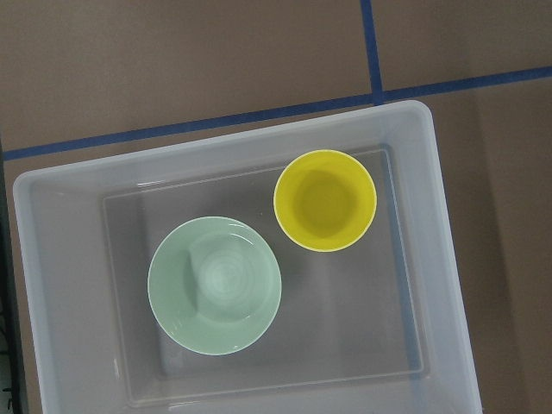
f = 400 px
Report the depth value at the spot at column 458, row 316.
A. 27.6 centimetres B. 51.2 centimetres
A.
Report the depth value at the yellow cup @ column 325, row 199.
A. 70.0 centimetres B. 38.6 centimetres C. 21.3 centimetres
B.
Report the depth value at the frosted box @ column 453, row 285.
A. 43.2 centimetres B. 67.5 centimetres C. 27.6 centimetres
C.
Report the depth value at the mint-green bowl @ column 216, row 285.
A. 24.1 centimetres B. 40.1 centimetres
B.
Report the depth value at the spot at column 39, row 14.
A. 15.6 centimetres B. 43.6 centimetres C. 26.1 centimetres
B.
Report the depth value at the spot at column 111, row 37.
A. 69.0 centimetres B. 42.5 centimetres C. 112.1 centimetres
B.
